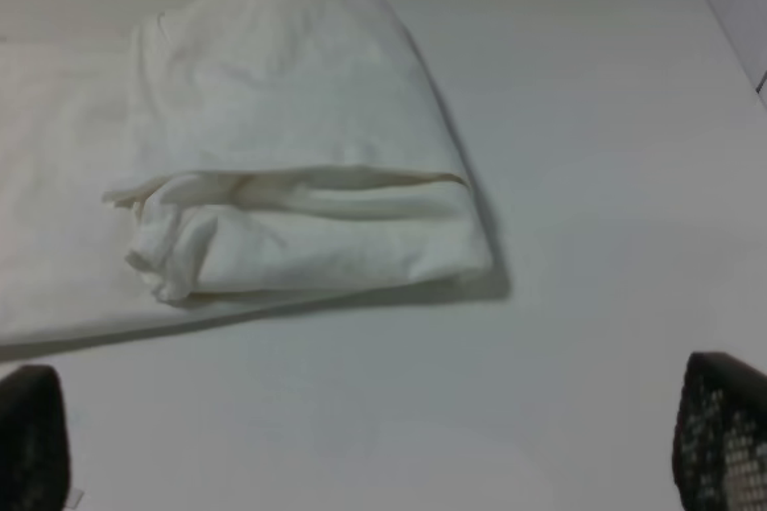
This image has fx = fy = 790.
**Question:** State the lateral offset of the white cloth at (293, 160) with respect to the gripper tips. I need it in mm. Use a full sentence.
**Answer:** Laterally, the white cloth at (293, 160) lies away from the gripper tips by 32 millimeters to the left.

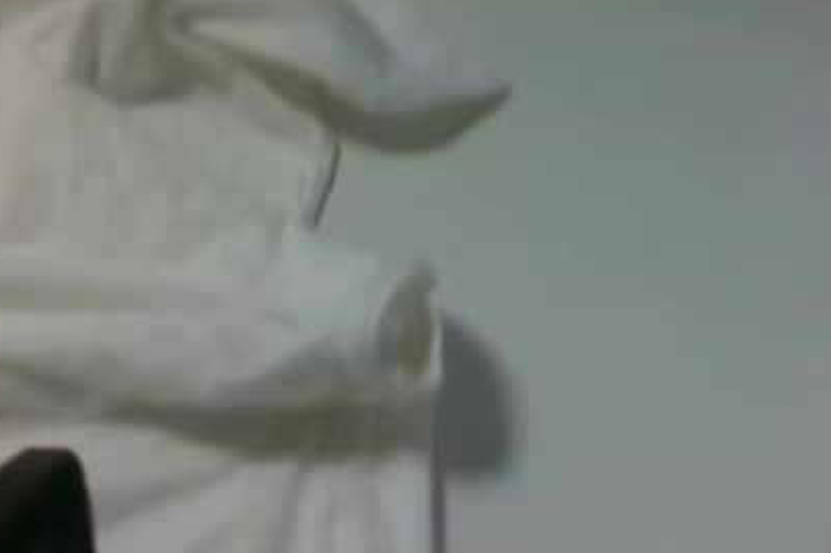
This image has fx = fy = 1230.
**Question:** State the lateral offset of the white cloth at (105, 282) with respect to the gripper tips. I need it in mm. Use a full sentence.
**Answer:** Laterally, the white cloth at (105, 282) lies away from the gripper tips by 159 millimeters to the left.

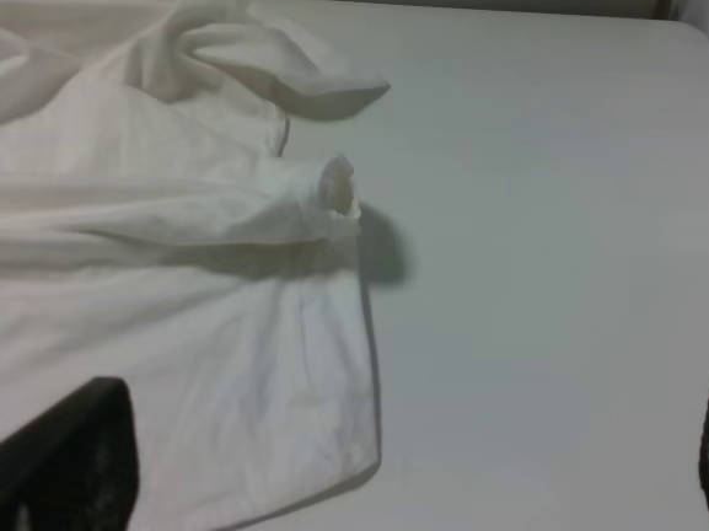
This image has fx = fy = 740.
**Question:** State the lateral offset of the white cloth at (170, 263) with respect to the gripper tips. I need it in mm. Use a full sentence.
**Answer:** Laterally, the white cloth at (170, 263) lies away from the gripper tips by 135 millimeters to the left.

